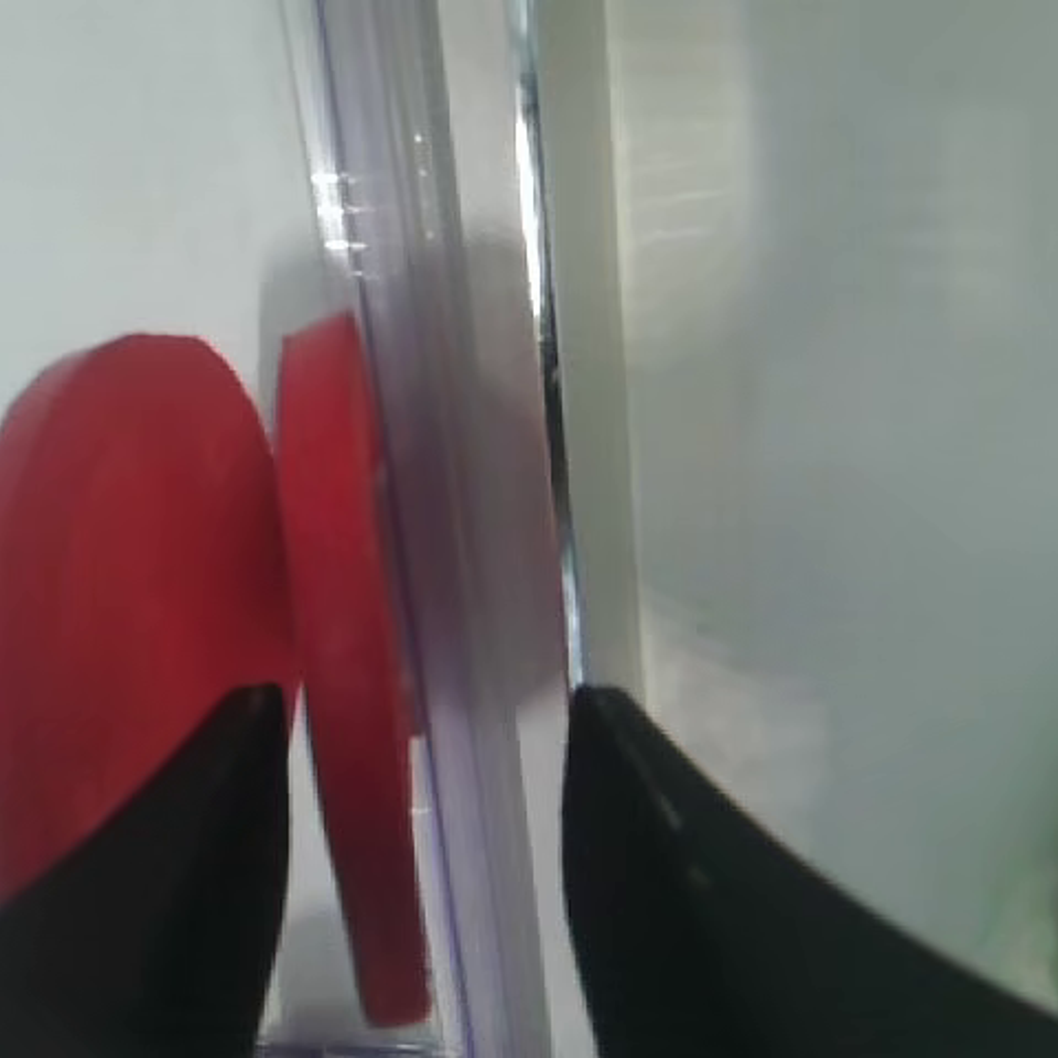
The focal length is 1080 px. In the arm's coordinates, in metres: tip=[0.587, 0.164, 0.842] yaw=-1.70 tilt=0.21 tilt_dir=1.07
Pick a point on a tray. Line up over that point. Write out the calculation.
Tray: at (455, 576)
Where the gripper would land: (426, 729)
Error right in the picture: about -0.005 m (measured parallel to the ground, though from here the point appears right of the landing spot)
Error up in the picture: about -0.005 m (measured parallel to the ground, though from here the point appears above the landing spot)
Picture right, in the arm's axes = (cos(yaw), sin(yaw)) = (cos(-1.70), sin(-1.70)) = (-0.129, -0.992)
Picture up, in the arm's axes = (-sin(yaw), cos(yaw)) = (0.992, -0.129)
Move = error right * picture right + error up * picture up = -0.005 * (-0.129, -0.992) + (-0.005) * (0.992, -0.129) = (-0.004, 0.006) m
Goal = tip + move = (0.587, 0.164) + (-0.004, 0.006) = (0.583, 0.170) m
Length of the move = sqrt((-0.004)^2 + 0.006^2) = 0.007 m
Lined up before moving (within 0.02 m)? 0.007 < 0.02, so yes
